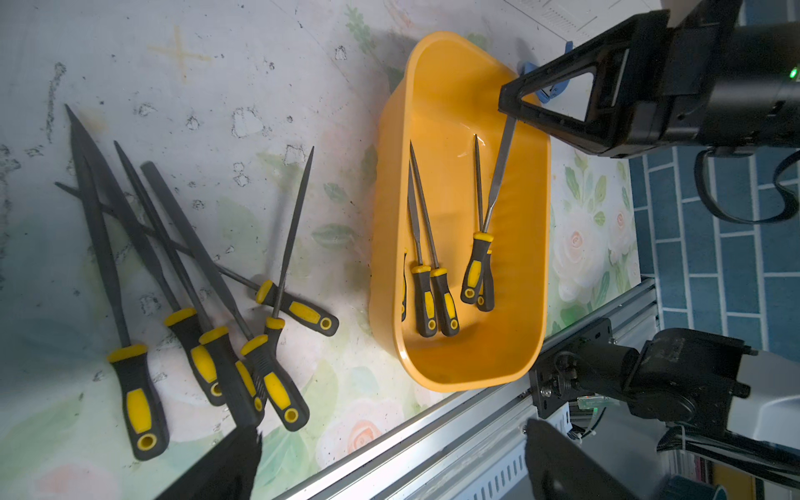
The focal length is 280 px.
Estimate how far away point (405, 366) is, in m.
0.178
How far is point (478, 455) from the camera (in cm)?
29.9
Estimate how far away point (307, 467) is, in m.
0.212
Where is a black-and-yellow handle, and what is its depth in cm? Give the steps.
Position in the image: (143, 410)
Edge pixels: (125, 347), (155, 456)
Apparent span = sqrt((155 - 125)**2 + (456 - 347)**2) = 113 px
True span ~ 6.0 cm
Depth = focal length * true span / apparent span = 280 * 6.0 / 113 = 14.9 cm
